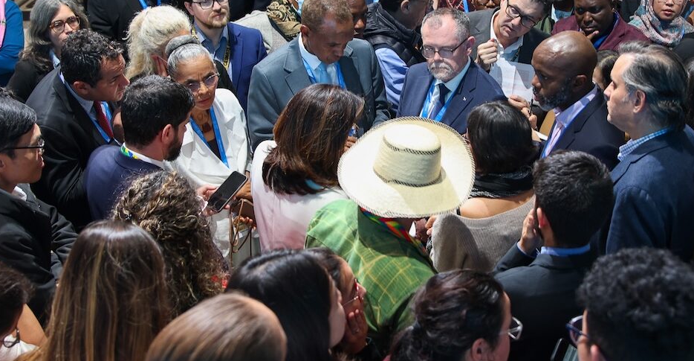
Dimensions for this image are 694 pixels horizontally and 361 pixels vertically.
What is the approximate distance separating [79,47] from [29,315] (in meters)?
1.38

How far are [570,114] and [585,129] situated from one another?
18cm

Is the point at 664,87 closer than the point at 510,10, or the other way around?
the point at 664,87

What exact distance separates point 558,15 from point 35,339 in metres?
3.96

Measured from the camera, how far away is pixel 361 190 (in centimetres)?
230

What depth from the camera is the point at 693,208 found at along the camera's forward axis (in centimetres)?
260

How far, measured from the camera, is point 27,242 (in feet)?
8.66

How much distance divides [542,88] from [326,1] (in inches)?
42.9

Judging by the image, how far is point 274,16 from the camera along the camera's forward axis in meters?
4.51

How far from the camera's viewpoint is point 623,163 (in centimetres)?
266

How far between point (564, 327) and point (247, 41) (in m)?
2.80

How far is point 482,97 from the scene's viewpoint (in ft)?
11.5

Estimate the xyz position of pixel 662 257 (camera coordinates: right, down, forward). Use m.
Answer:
(0.67, 0.17, 1.56)

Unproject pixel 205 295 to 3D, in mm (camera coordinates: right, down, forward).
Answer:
(-413, 337, 2301)

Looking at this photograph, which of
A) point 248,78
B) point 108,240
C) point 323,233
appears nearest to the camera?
point 108,240

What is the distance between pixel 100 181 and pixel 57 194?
47cm

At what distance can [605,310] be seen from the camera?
1497mm

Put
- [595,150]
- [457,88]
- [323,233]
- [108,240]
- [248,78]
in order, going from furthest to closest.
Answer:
[248,78] → [457,88] → [595,150] → [323,233] → [108,240]

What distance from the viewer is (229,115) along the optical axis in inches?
137

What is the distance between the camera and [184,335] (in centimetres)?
139

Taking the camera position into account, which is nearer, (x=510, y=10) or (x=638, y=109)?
(x=638, y=109)

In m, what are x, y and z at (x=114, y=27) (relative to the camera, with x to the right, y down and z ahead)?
(-1.45, -0.96, 4.91)

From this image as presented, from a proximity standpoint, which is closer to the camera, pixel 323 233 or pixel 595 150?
pixel 323 233
